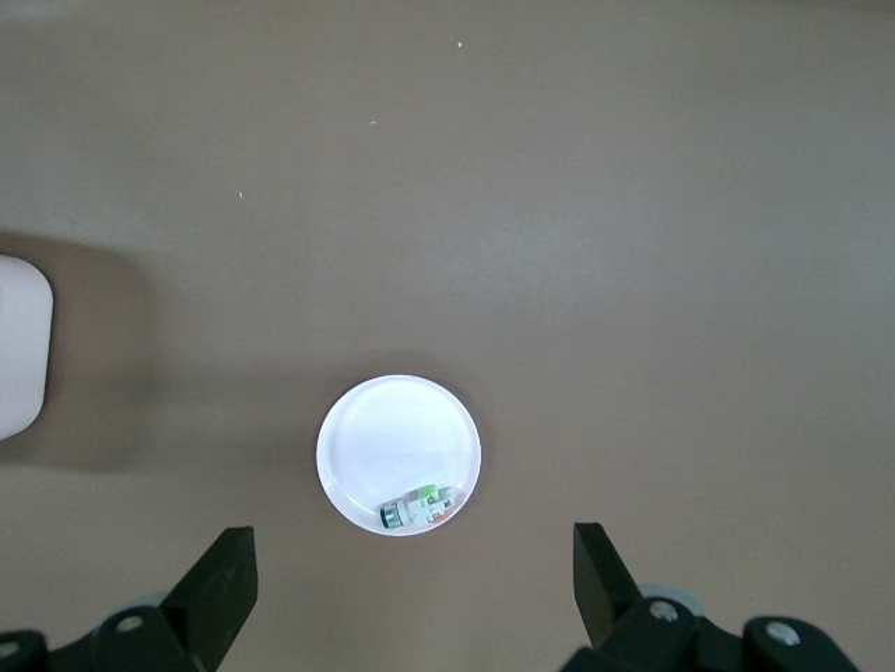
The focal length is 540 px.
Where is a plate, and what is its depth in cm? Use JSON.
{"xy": [399, 434], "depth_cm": 62.1}
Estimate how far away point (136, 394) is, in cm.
61.2
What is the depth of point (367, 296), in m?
0.613
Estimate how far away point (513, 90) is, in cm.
60.2
